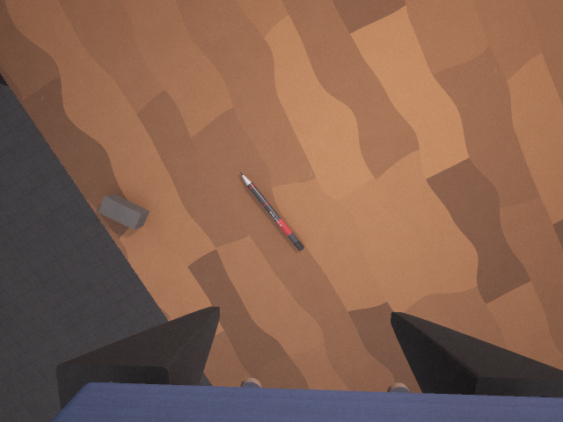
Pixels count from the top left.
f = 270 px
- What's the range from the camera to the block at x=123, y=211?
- roughly 34.3 cm
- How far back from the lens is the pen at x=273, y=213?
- roughly 35.2 cm
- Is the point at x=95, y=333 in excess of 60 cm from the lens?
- yep
